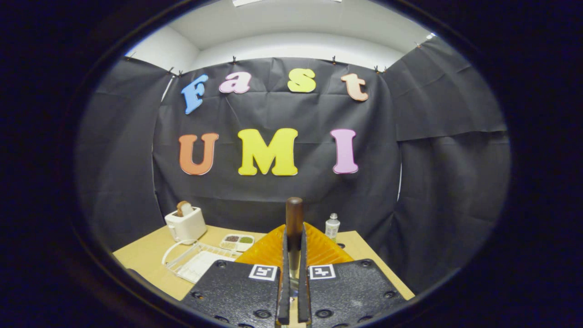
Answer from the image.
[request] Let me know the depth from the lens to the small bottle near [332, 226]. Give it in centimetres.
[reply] Roughly 51.2 cm.
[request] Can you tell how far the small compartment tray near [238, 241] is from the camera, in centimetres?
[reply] Close to 57.8 cm.
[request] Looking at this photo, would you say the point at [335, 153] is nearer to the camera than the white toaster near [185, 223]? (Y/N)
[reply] N
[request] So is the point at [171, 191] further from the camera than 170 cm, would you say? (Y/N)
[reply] N
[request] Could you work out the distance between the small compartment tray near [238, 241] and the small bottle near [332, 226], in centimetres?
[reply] roughly 45.1 cm
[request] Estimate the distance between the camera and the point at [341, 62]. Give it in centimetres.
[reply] The depth is 82.9 cm.
